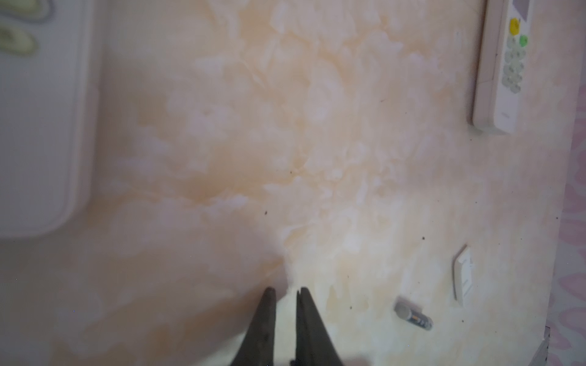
Prompt: Where along the depth axis is the surface at (219,289), counting from the camera?
a: 4.5 centimetres b: 31.5 centimetres c: 8.6 centimetres d: 16.5 centimetres
Response: c

Prompt: Where along the depth axis is the surface at (510,92), counting from the camera?
a: 3.7 centimetres b: 37.4 centimetres c: 17.2 centimetres d: 7.9 centimetres
Response: c

Prompt: Where along the depth axis is the surface at (262,310), counting from the camera?
a: 7.7 centimetres b: 3.9 centimetres c: 1.0 centimetres d: 1.9 centimetres
Response: a

Prompt: Where along the depth axis is the surface at (232,308), counting from the camera?
a: 2.6 centimetres b: 4.8 centimetres c: 9.0 centimetres
Response: c

Prompt: Where along the depth axis is the surface at (200,303), counting from the camera?
a: 8.3 centimetres b: 5.8 centimetres
Response: a

Prompt: Where along the depth axis is the surface at (176,155), counting from the camera?
a: 41.8 centimetres b: 7.4 centimetres c: 23.5 centimetres d: 13.2 centimetres
Response: b

Prompt: How much distance separates the camera from the surface at (86,294)?
a: 6.5 centimetres b: 24.3 centimetres c: 12.6 centimetres
Response: a

Prompt: What's the straight distance from the surface at (86,294) over to the surface at (232,308)?
a: 10.1 centimetres b: 40.2 centimetres c: 5.1 centimetres d: 20.2 centimetres
Response: c

